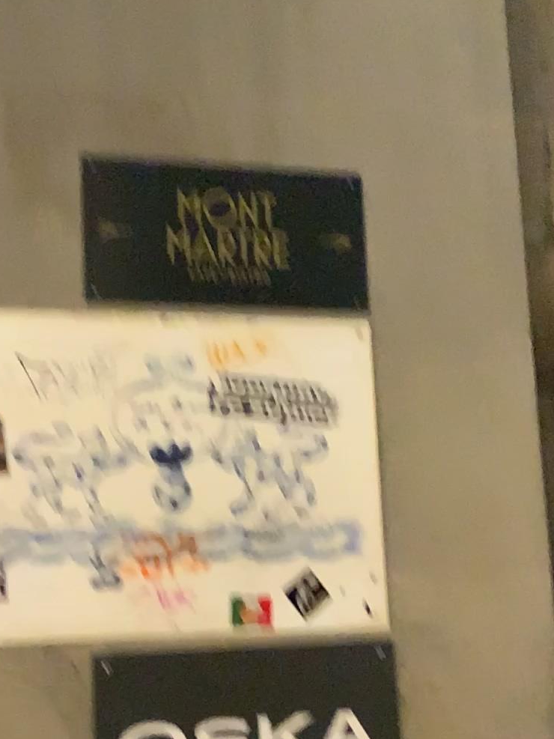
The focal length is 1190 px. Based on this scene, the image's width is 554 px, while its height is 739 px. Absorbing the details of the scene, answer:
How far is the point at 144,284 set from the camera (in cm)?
213

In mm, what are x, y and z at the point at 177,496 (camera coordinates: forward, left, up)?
(2077, 173, -224)

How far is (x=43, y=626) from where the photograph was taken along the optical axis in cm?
195

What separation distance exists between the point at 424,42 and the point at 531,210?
0.42 metres

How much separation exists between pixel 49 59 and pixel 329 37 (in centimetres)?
56

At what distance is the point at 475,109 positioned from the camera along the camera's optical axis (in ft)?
8.08

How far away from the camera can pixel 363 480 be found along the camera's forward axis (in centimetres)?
221

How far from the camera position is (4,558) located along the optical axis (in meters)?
1.95

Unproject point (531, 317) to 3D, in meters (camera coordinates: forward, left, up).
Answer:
(2.50, -0.52, 0.11)

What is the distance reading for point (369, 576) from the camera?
218 cm

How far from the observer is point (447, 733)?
85.7 inches

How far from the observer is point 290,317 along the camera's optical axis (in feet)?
7.29

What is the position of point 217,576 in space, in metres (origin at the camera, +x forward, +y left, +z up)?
(2.08, 0.10, -0.36)

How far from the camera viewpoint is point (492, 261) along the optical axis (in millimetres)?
2403
